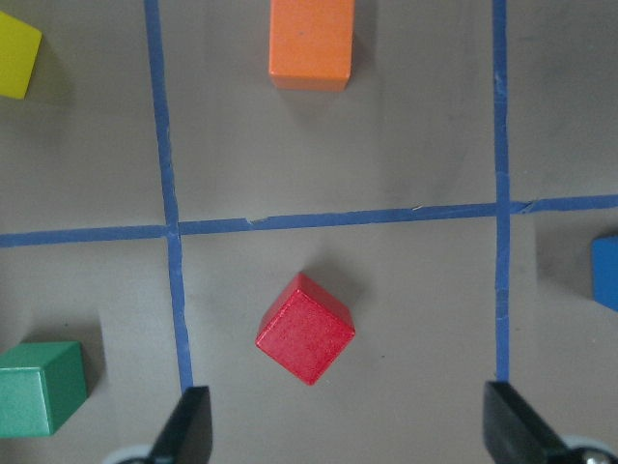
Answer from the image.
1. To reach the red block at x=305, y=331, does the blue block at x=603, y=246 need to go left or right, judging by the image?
left
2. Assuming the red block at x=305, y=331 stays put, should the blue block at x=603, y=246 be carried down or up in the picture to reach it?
down
